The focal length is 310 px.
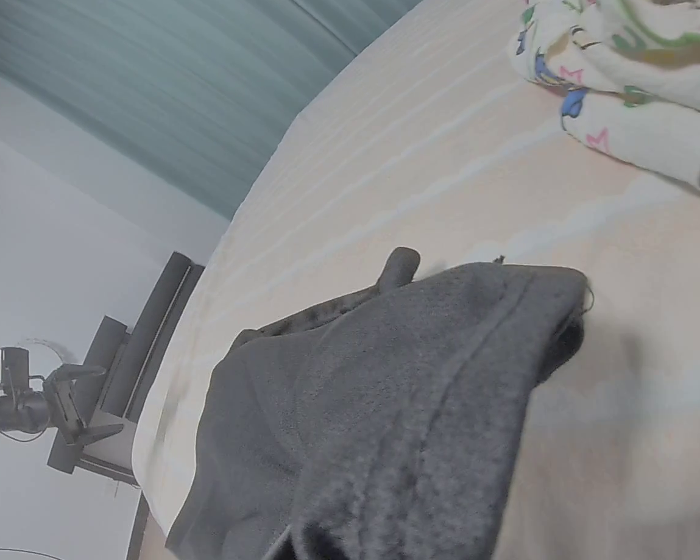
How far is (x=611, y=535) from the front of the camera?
2.06 inches

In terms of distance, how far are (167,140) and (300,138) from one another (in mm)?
1654

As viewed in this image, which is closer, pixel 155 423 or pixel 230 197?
pixel 155 423

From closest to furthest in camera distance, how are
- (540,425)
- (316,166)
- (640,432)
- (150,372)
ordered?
(640,432)
(540,425)
(316,166)
(150,372)

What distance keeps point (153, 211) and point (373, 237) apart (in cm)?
240.3

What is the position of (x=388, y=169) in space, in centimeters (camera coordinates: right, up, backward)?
(3.4, 10.0, -28.0)

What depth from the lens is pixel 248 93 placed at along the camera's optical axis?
5.231 ft

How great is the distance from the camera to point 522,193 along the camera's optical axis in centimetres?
14.6

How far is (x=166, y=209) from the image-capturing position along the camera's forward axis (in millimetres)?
2156

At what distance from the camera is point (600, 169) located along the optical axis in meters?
0.12

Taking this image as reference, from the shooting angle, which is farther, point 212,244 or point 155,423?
point 212,244

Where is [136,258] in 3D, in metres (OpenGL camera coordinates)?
(-1.618, 0.190, -2.141)

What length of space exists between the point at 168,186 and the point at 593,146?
104.54 inches

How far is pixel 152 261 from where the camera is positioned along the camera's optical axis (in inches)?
86.84

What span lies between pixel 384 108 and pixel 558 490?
436mm

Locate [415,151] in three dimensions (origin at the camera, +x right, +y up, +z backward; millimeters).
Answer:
(55, 111, -260)

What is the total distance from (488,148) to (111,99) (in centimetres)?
247.4

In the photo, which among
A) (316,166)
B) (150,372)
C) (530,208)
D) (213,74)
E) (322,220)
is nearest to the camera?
(530,208)

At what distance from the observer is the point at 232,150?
1.95 meters

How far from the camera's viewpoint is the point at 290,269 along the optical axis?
0.34 metres

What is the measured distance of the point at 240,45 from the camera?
136.4 cm

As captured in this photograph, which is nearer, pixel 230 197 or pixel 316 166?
pixel 316 166

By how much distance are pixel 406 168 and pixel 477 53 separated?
167mm
